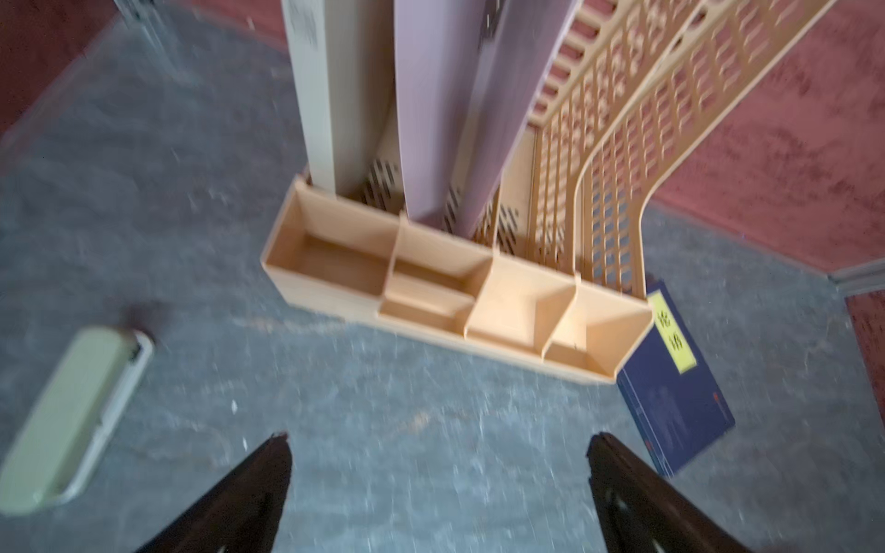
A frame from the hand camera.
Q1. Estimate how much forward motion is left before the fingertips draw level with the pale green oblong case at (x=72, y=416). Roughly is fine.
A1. About 8 cm

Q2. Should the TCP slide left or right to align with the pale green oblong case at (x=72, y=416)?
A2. Left

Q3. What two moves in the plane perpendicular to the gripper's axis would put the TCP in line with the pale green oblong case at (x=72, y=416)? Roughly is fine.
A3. 23 cm to the left / 8 cm down

